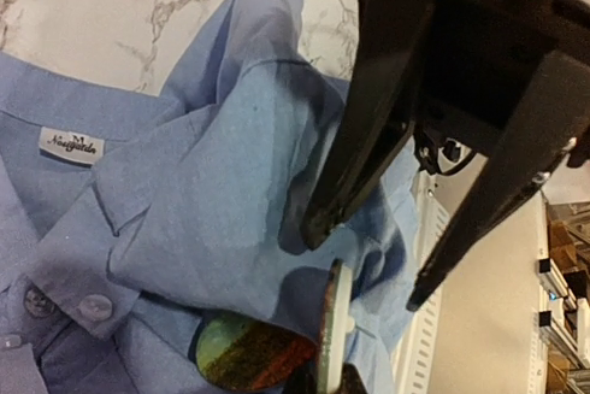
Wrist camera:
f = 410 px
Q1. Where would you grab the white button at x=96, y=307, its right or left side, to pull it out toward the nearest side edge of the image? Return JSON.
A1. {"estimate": "left"}

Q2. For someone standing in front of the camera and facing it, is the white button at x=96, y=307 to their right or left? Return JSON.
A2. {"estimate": "right"}

